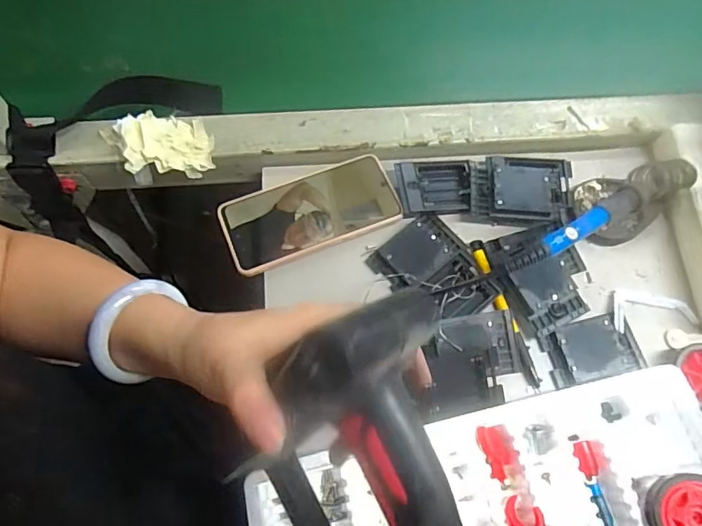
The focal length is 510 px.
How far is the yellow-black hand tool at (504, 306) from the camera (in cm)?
44.8
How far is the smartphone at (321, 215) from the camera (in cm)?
47.8
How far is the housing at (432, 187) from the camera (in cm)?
49.1
